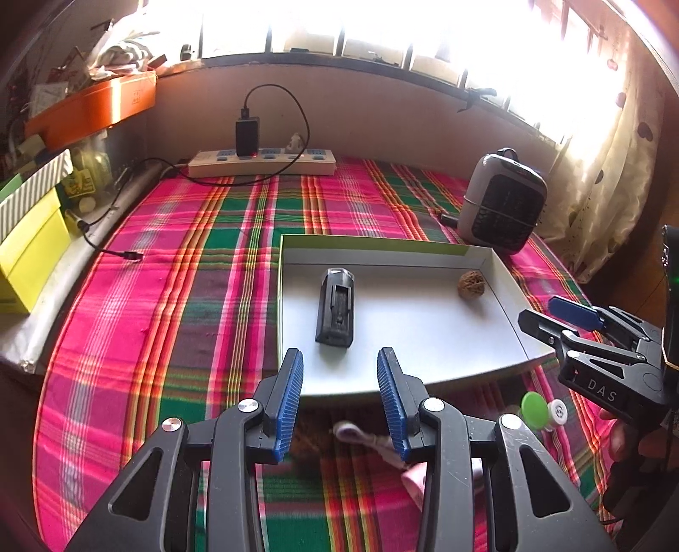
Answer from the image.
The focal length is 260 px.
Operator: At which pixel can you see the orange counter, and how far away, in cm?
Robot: I can't tell, because I don't see any orange counter.
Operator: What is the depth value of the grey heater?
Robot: 27.7 cm from the camera.
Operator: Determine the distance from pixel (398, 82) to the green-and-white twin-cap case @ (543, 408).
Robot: Around 56.7 cm, point to point.
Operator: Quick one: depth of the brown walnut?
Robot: 24.0 cm, roughly.
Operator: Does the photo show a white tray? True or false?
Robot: true
